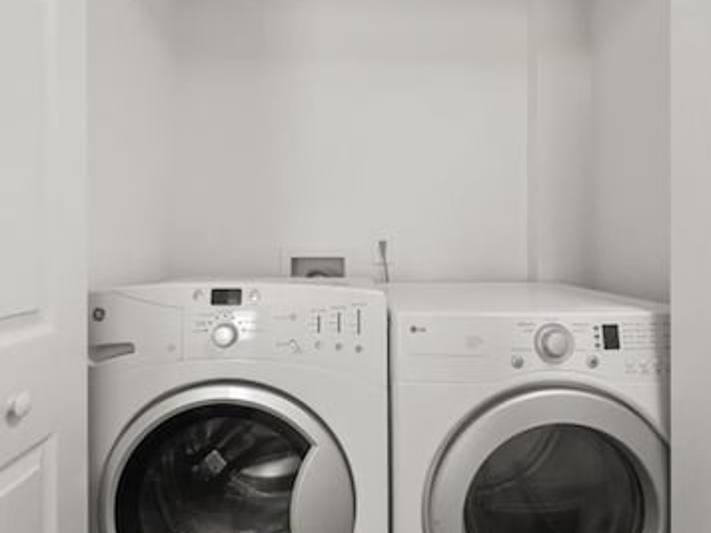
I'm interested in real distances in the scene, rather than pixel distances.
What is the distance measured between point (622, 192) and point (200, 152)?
1.41m

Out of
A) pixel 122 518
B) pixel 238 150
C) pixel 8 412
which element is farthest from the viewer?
pixel 238 150

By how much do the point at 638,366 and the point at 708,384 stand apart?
0.16 metres

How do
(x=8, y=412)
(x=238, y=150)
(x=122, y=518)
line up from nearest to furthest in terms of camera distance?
(x=8, y=412), (x=122, y=518), (x=238, y=150)

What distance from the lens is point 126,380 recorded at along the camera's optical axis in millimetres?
1258

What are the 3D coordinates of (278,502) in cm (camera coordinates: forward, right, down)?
(130, -17, 50)

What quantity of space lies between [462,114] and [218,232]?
97 centimetres

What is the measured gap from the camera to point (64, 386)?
109 cm

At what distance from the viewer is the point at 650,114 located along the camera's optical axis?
5.84 feet

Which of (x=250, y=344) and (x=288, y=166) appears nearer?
(x=250, y=344)

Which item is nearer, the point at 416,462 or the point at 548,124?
the point at 416,462

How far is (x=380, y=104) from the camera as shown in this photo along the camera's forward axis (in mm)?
2164

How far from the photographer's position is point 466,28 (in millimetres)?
2178

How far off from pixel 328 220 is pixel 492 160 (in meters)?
0.63

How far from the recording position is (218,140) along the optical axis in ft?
6.99

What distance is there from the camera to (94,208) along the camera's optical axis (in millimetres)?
1504

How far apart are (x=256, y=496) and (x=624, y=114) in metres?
1.56

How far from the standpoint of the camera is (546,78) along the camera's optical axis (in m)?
2.12

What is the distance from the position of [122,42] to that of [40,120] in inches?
30.7

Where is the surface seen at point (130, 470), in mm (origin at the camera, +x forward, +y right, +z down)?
(1264, -470, 423)

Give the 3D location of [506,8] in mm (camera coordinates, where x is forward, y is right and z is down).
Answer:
(2179, 536, -924)

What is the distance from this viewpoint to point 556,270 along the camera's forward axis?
2153 millimetres

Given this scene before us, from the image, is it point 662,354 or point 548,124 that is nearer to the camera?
point 662,354
